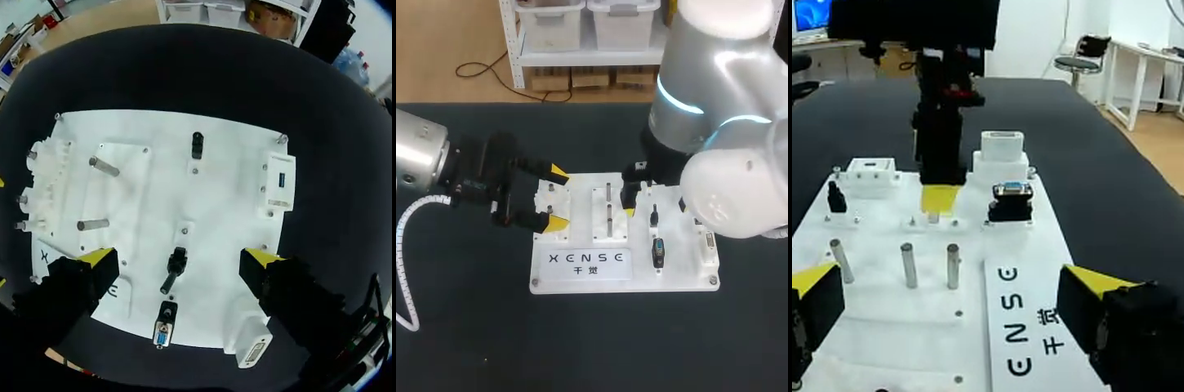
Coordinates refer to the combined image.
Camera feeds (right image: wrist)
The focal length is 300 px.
distance from camera to pixel (911, 213)? (Unit: centimeters) Round it.
Approximately 29 cm.

Guess how far pixel (1079, 70) is from the lens. (Unit: centimeters) Round it.
Approximately 205 cm.

Could you estimate how far the board near (906, 338) is from the camera? (Unit: centimeters) Round it.
Approximately 18 cm.

Pixel (798, 77) further away than pixel (920, 264)?
Yes.

Distance of pixel (1041, 174) from the lens? (Unit: centimeters) Round it.
Approximately 37 cm.

Pixel (1059, 40) vs pixel (1016, 277): is the first one nearer the camera?
No.

Pixel (798, 77) from pixel (1079, 70), distance? (Unit: centimeters) Round it.
Approximately 258 cm.

